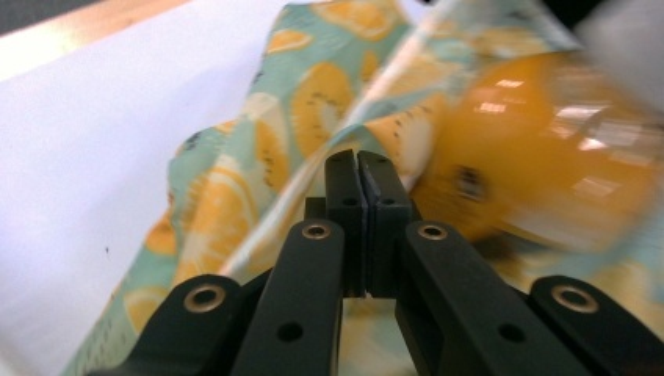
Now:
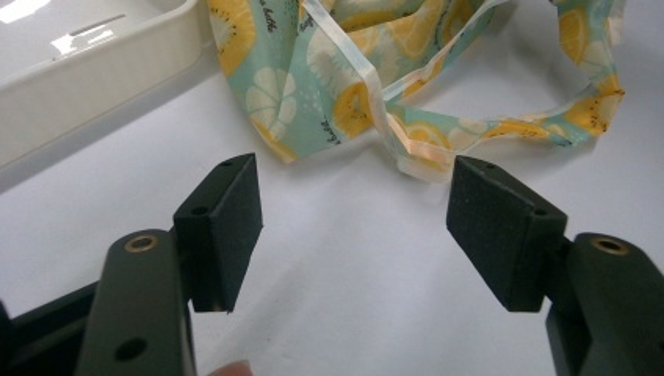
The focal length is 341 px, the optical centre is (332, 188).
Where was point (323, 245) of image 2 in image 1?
out of view
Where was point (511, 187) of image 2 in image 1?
on the gripper
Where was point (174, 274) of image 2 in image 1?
on the gripper
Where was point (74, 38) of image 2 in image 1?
out of view
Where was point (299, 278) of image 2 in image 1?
out of view
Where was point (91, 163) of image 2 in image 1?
out of view
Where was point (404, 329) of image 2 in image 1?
out of view
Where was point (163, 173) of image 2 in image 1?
out of view
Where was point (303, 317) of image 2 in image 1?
out of view
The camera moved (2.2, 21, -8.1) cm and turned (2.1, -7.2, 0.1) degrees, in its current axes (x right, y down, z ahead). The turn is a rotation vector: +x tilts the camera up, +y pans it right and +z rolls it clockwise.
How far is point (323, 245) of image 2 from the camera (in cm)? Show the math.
In image 1: out of view, so can't triangulate
Depth by eye ≈ 16.1 cm
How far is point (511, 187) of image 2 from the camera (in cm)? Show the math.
In image 1: it moves with the camera, so can't triangulate
Depth by eye ≈ 8.4 cm
